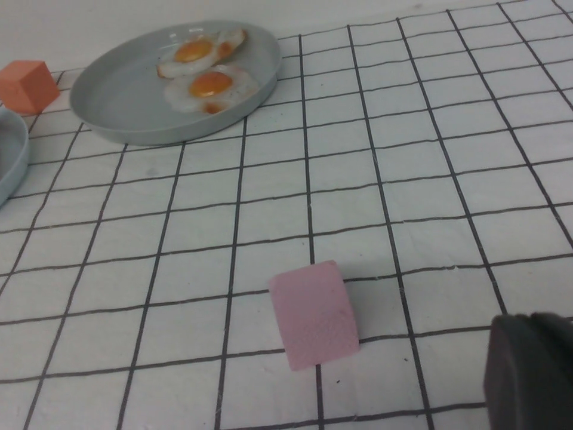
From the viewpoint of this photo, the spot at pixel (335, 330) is 0.25 metres away.
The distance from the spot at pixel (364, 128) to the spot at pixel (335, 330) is 0.20 metres.
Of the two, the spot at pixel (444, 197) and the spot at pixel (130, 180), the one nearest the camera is the spot at pixel (444, 197).
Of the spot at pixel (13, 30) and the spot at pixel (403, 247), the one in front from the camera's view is the spot at pixel (403, 247).
